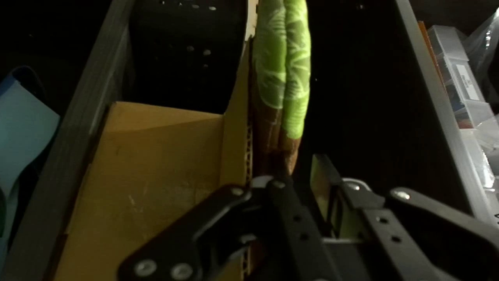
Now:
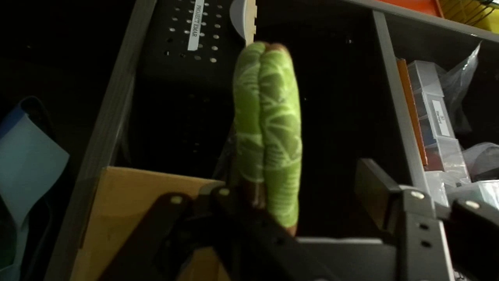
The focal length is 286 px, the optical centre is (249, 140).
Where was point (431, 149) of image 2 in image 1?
[460, 114]
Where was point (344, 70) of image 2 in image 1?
[356, 38]
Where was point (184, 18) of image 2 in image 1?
out of view
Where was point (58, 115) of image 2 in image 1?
[61, 104]
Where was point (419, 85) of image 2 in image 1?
[440, 50]
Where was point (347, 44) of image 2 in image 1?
[358, 10]
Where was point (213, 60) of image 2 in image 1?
[213, 8]
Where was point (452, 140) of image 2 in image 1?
[482, 104]
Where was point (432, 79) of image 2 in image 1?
[454, 43]
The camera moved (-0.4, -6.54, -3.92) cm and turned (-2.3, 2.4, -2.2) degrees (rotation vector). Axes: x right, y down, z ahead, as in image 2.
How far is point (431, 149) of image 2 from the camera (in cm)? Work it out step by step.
Match in image 1: (460, 114)
Lens distortion: small
With the camera's turn undone = (460, 114) rotated by (2.3, -2.4, 2.2) degrees = (444, 111)
Parallax in y = 111 - 149 = -38 px
Pixels from centre = 111 - 140 = -29 px
Depth = (focal length * move down - pixels from centre * move ahead) / parallax = (286 * (-6.54) - (-29) * (-3.92)) / (-38) = (-1870.44 - 113.68) / (-38) = -1984.12 / (-38) = 52.2 cm
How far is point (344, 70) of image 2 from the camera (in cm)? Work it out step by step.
Match in image 1: (356, 38)
Lens distortion: small
With the camera's turn undone = (356, 38) rotated by (2.3, -2.4, 2.2) degrees = (348, 30)
Parallax in y = 30 - 70 = -40 px
Pixels from centre = 30 - 140 = -110 px
Depth = (focal length * move down - pixels from centre * move ahead) / parallax = (286 * (-6.54) - (-110) * (-3.92)) / (-40) = (-1870.44 - 431.2) / (-40) = -2301.64 / (-40) = 57.5 cm
